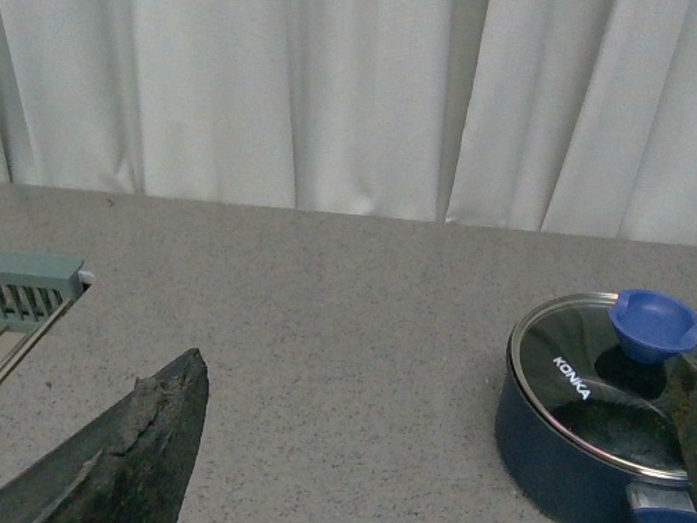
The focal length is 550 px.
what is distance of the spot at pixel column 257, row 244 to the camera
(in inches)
The depth is 26.0 inches.

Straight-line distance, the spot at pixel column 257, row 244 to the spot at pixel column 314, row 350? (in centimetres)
That's roughly 19.9 centimetres.

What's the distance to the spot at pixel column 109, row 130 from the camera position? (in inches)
The depth is 28.3 inches.

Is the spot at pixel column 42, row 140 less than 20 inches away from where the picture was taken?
nope

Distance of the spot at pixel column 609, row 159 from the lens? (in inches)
That's 25.0 inches.

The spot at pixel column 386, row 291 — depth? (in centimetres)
Around 58.7 centimetres.

